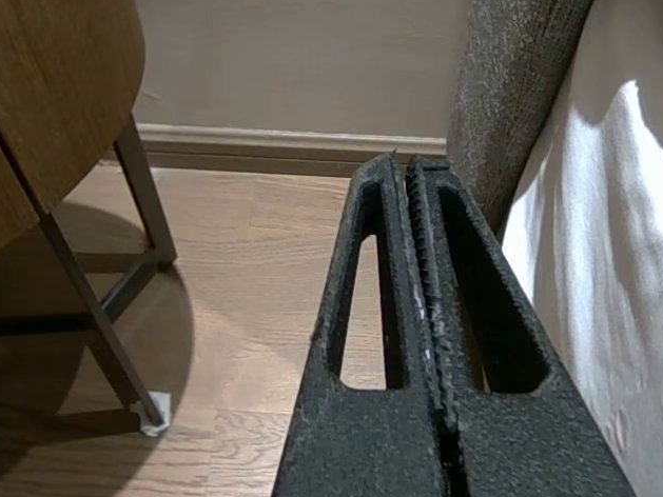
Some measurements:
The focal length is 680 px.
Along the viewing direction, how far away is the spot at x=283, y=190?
Looks like 102.7 centimetres.
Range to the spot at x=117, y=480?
74.3 centimetres or so.
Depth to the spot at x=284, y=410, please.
Approximately 79.1 centimetres.
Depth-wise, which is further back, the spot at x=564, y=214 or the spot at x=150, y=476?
The spot at x=150, y=476 sits farther back.
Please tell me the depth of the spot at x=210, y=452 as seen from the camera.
I'd estimate 76.2 centimetres.
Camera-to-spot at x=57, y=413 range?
Close to 79.5 centimetres.
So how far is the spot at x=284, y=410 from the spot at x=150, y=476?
That's roughly 16.0 centimetres.
